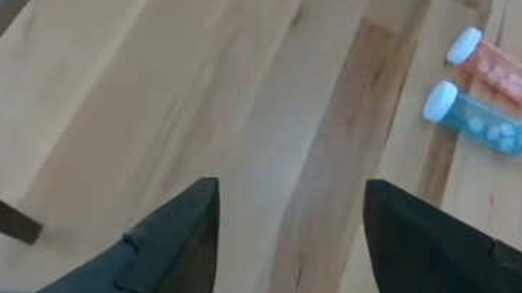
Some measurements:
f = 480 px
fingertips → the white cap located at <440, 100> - 21.6 cm
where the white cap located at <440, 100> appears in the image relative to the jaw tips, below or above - above
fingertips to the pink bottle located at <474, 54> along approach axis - 22.2 cm
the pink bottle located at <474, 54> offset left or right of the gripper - 13.7 cm right
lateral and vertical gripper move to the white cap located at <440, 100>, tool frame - 10.4 cm right, 3.4 cm down
